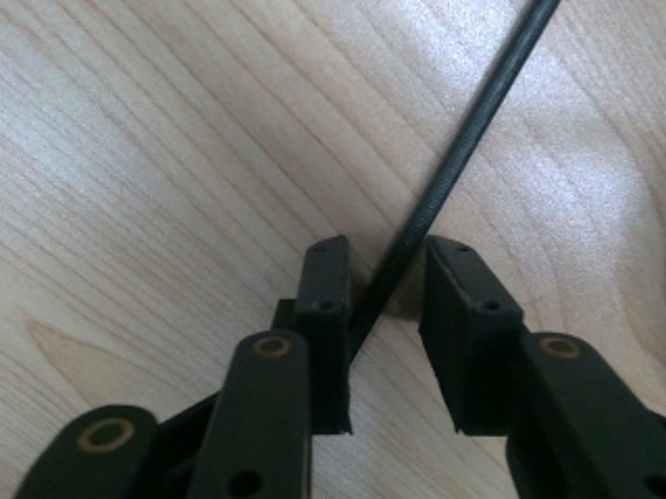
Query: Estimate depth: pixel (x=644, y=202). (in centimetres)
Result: 9.9 centimetres, roughly.
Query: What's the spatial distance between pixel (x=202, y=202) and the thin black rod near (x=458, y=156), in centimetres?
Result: The distance is about 5.8 centimetres.
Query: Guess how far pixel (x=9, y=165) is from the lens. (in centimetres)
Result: Around 10.3 centimetres.
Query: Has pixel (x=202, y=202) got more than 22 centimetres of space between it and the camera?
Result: nope
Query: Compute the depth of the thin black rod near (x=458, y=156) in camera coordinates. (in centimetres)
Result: 9.7 centimetres or so.
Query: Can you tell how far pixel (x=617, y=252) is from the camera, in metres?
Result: Close to 0.103 metres.
